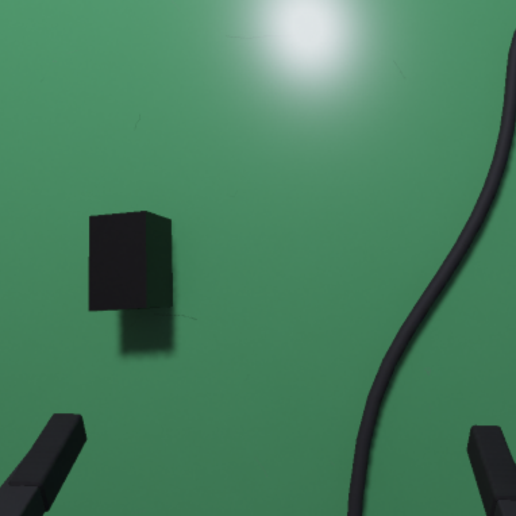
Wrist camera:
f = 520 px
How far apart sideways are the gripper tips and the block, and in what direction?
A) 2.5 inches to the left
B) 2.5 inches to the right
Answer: A
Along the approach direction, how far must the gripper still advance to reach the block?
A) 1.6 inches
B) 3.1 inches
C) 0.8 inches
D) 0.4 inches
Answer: B
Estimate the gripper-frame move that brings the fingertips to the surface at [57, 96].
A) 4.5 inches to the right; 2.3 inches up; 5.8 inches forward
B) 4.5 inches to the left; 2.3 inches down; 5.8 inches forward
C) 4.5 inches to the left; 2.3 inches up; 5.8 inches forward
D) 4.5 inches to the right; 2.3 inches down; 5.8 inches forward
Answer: C
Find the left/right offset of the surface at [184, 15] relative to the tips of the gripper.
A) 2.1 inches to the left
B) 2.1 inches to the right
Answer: A
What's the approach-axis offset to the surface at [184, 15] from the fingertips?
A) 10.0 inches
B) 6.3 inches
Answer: B
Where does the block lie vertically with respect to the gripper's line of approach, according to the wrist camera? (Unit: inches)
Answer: 0.3 inches up
